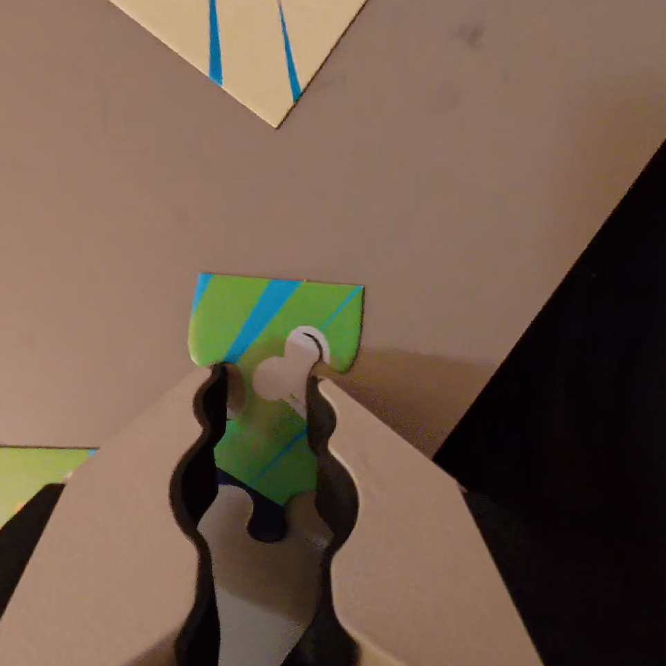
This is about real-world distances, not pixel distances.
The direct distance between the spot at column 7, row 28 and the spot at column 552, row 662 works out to 18.2 cm.
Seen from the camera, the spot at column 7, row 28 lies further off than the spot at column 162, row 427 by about 4.5 cm.
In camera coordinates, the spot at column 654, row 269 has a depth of 18.5 cm.
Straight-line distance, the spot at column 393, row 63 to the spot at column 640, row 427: 12.4 cm.
